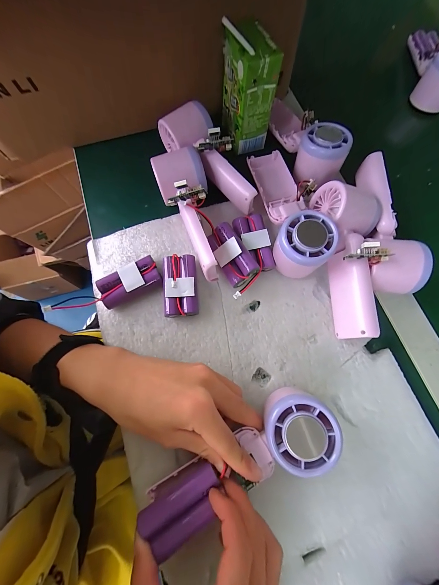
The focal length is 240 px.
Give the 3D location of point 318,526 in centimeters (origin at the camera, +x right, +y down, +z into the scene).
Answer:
(8.6, 20.5, 20.6)

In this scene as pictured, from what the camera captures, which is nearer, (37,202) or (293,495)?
(293,495)

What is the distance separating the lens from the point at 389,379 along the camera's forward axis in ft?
0.786

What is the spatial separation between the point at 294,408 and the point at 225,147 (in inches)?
10.77

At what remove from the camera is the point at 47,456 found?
245 millimetres

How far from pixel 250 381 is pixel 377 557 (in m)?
0.168

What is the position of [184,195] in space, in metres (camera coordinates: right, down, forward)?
(-0.034, -0.096, 0.233)

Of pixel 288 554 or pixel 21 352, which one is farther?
pixel 21 352

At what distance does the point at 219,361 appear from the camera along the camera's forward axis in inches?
9.63

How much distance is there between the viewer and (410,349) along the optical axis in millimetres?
261

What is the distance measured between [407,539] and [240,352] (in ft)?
0.683

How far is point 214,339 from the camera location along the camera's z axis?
9.89 inches

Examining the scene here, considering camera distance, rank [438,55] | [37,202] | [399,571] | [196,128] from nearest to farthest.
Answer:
[399,571] < [196,128] < [438,55] < [37,202]

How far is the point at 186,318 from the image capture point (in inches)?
10.23

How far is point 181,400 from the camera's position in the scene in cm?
17.3

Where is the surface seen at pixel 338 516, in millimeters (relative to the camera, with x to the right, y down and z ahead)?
(104, 196, 206)

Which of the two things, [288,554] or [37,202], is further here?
[37,202]

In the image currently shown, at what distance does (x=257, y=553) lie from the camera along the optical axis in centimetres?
15.4

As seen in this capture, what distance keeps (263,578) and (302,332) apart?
18.4 centimetres

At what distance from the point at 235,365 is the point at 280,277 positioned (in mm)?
112

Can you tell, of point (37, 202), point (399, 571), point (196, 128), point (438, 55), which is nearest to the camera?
point (399, 571)

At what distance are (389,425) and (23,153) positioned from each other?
1.774 feet

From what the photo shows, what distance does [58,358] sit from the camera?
21.7cm
